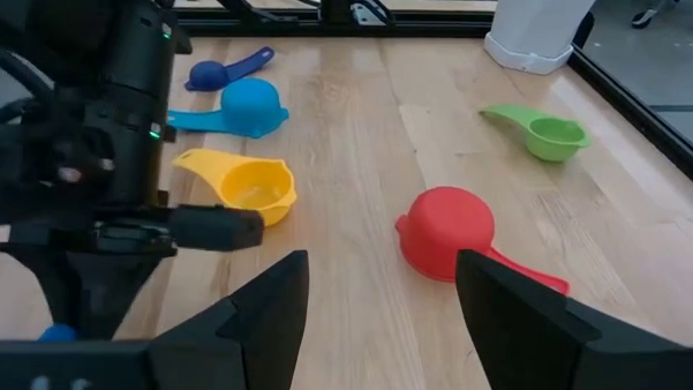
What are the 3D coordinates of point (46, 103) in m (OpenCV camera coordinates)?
(-0.149, -0.046, 0.184)

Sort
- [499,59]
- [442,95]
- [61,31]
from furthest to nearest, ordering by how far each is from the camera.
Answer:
1. [499,59]
2. [442,95]
3. [61,31]

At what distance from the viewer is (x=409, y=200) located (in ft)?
1.201

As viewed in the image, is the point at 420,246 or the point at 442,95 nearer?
the point at 420,246

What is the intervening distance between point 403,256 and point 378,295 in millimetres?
44

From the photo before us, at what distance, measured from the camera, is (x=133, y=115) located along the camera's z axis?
196 millimetres

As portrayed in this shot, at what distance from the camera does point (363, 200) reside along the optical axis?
0.364 m

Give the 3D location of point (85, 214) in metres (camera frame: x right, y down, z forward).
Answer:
(-0.129, 0.009, 0.183)

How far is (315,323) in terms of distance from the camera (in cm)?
27.4

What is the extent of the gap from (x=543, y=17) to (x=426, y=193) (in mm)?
368

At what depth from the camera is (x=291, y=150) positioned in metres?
0.411

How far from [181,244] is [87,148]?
60 millimetres

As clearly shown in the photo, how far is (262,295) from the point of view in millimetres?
74

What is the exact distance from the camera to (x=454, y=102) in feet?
1.624

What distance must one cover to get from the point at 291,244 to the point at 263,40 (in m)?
0.407

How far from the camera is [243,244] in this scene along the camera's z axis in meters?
0.194

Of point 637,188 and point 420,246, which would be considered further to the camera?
point 637,188

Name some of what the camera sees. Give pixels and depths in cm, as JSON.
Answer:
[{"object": "yellow cup", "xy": [242, 182], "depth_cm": 34.6}]
